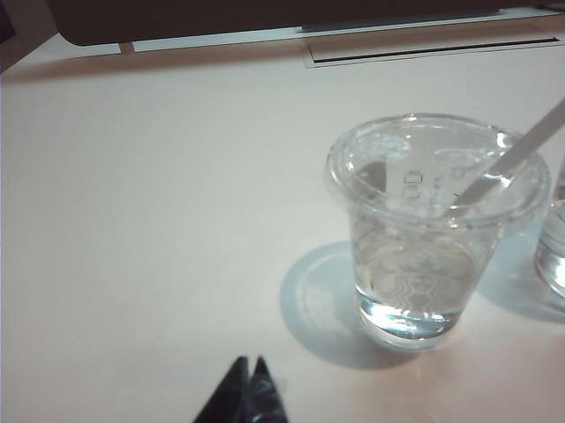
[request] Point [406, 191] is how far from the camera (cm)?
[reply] 20.4 cm.
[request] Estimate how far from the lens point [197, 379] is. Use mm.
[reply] 225 mm.
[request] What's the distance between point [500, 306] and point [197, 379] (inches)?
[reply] 7.3 in.
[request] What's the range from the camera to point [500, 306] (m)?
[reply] 0.249 m.
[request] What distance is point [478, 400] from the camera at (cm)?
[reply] 20.5 cm.
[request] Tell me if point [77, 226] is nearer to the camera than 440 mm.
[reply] Yes.
